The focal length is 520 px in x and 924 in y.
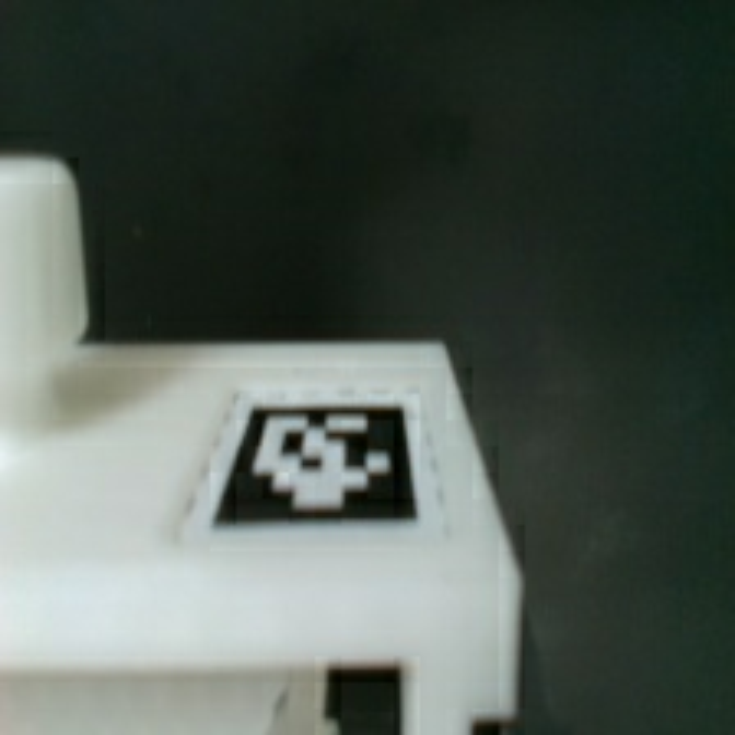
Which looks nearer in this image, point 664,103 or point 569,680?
point 664,103

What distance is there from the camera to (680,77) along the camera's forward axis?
11.7cm

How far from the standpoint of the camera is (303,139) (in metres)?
0.12

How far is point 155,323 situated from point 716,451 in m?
0.14

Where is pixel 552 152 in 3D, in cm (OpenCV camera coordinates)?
(4.2, -2.7, 12.0)

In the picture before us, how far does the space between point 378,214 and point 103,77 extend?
63mm

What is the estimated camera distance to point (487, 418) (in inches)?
5.26

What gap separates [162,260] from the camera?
0.12 metres

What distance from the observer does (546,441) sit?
5.33 inches

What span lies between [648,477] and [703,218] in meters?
0.04

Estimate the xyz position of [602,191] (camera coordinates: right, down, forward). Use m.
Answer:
(0.054, -0.022, 0.122)

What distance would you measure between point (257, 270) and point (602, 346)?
8.6 centimetres

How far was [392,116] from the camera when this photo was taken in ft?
0.39

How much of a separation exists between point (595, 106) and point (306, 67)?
65mm

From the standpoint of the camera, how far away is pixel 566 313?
128mm

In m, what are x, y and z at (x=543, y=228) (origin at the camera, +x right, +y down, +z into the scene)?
(0.041, -0.018, 0.124)

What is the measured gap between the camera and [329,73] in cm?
11.5

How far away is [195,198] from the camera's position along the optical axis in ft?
0.39

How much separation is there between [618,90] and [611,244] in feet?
0.07

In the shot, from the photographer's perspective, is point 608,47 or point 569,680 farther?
point 569,680
